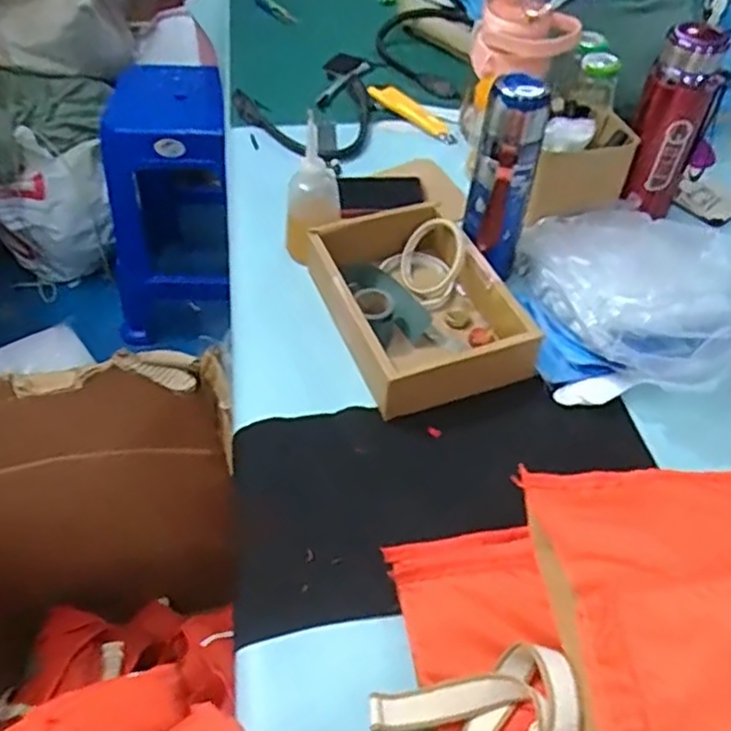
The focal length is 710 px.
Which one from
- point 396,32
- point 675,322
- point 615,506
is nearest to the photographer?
point 615,506

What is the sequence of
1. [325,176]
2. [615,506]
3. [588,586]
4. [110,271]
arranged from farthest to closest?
1. [110,271]
2. [325,176]
3. [615,506]
4. [588,586]

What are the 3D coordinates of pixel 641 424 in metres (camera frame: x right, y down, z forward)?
(0.269, 0.058, 0.687)

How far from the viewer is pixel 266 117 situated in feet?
3.449

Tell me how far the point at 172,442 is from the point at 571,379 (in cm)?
51.0

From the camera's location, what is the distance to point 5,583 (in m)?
1.051

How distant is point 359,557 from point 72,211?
1.139 meters

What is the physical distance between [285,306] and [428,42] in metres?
0.558

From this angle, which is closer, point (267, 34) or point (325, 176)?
point (325, 176)

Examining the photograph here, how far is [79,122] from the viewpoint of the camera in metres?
1.538

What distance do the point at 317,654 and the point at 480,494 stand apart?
0.263 m

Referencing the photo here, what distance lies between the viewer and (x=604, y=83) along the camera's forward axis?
0.844m

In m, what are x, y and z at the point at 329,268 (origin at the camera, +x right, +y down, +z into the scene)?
(-0.037, -0.099, 0.725)

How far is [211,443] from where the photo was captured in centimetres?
92.1

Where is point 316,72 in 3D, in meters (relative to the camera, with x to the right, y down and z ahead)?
(-0.079, -0.477, 1.148)

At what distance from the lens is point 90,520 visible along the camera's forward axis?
102.0 centimetres

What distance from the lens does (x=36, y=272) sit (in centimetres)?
163.6

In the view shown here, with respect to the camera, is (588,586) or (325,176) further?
(325,176)

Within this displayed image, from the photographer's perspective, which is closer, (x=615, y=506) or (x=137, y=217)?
(x=615, y=506)

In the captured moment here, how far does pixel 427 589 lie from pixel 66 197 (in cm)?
133.5

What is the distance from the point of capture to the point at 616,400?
69.2 cm

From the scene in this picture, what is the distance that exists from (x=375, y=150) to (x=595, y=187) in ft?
1.001

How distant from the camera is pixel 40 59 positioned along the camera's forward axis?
150.4cm
